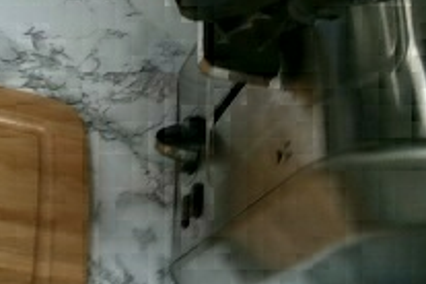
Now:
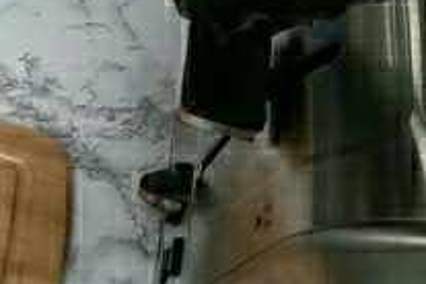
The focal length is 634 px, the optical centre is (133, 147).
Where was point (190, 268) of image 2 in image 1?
[211, 209]
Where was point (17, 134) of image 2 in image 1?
[34, 104]
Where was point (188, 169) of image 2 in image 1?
[201, 121]
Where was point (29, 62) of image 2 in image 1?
[35, 36]
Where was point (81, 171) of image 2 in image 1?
[95, 134]
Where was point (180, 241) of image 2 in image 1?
[199, 186]
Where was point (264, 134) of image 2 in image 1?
[277, 80]
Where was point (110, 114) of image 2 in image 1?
[115, 78]
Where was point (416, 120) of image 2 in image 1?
[412, 52]
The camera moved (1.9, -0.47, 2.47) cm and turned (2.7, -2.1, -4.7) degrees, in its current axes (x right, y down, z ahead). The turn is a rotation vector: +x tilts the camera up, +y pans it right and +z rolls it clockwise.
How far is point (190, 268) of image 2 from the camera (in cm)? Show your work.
Match in image 1: (211, 209)
Lens distortion: small
Without the rotation = (211, 209) rotated by (-2.7, 2.1, 4.7) degrees = (229, 247)
Shift in x = 229 − 190 = 39 px
Pixels from centre = 229 − 133 = 96 px
Depth = (focal length × move right − pixels from centre × move ahead) / shift = (634 × 1.9 − 96 × 2.47) / 39 = (1204.6 − 237.12) / 39 = 967.48 / 39 = 24.8 cm
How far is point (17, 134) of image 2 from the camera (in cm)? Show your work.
Match in image 1: (34, 104)
Lens distortion: small
Without the rotation = (34, 104) rotated by (-2.7, 2.1, 4.7) degrees = (60, 127)
Shift in x = 60 − 17 = 43 px
Pixels from centre = 60 − 133 = -73 px
Depth = (focal length × move right − pixels from centre × move ahead) / shift = (634 × 1.9 − (-73) × 2.47) / 43 = (1204.6 − (-180.31)) / 43 = 1384.91 / 43 = 32.2 cm
